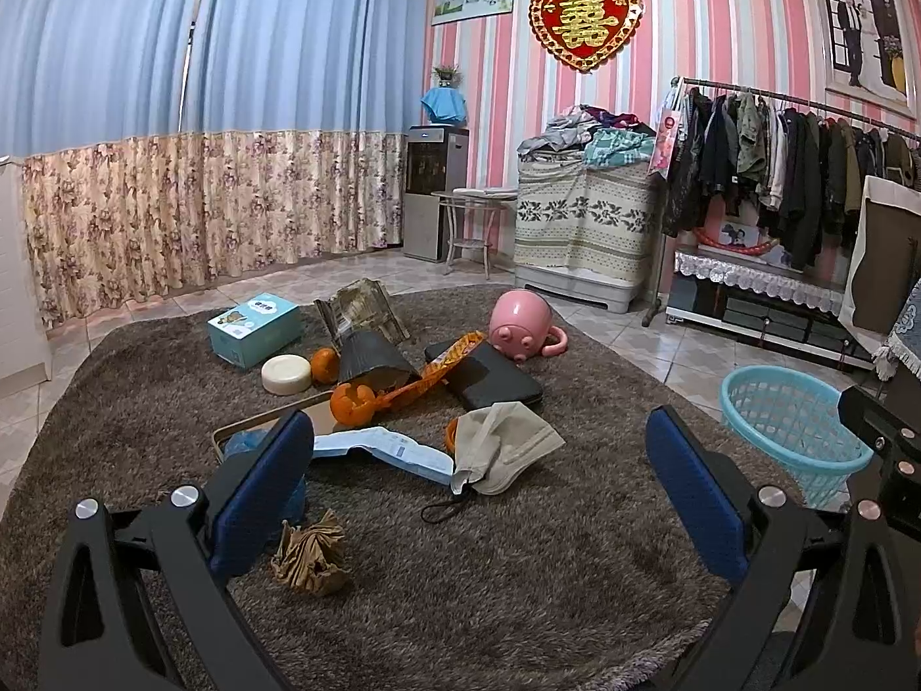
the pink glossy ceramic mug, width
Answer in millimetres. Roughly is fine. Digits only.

89

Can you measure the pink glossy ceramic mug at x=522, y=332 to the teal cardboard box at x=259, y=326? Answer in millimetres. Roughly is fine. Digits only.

326

